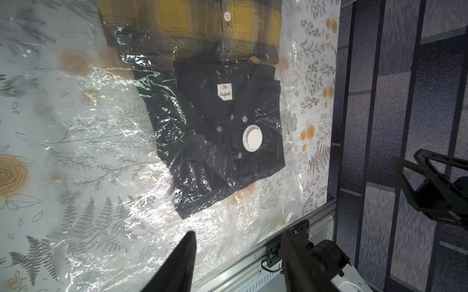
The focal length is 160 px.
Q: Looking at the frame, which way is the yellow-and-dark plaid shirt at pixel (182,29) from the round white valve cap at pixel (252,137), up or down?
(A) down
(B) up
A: (B)
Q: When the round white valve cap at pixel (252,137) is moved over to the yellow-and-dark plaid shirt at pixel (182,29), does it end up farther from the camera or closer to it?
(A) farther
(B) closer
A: (B)
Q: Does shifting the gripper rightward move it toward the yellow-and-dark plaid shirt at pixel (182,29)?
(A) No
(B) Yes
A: (A)
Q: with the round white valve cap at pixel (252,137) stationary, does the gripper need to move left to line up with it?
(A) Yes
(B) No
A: (B)
